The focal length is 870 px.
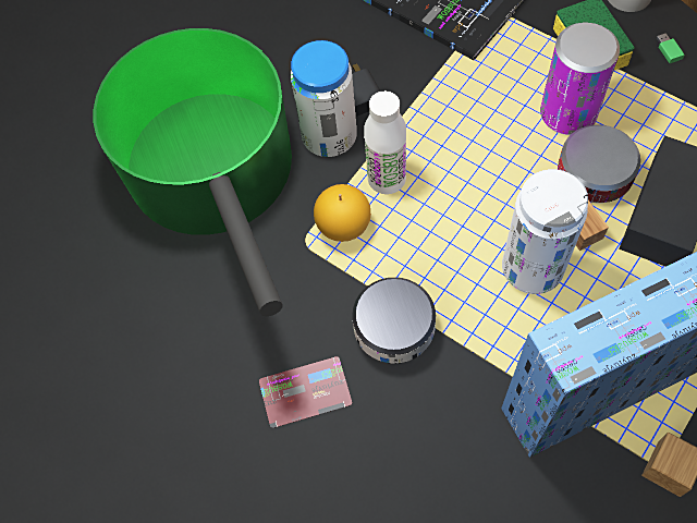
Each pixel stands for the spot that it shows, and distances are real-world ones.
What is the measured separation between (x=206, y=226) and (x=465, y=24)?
16.02 inches

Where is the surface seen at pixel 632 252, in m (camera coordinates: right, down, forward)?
(0.303, -0.010, 0.926)

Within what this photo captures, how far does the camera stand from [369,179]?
0.971 metres

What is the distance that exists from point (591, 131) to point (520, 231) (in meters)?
0.211

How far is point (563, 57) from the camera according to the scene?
35.41 inches

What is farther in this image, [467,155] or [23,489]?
[467,155]

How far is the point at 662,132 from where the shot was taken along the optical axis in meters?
0.994

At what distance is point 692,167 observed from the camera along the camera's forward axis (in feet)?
3.008

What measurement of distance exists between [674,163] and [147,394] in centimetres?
60.4

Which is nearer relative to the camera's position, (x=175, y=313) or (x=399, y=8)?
(x=175, y=313)

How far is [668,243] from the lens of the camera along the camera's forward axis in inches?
34.71

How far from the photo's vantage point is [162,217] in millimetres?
952

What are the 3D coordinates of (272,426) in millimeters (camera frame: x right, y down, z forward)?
(-76, 166, 872)

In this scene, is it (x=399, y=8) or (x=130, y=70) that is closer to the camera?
(x=130, y=70)

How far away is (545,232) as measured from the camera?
2.611 feet

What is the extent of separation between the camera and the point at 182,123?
103.6 cm

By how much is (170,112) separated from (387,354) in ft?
1.352
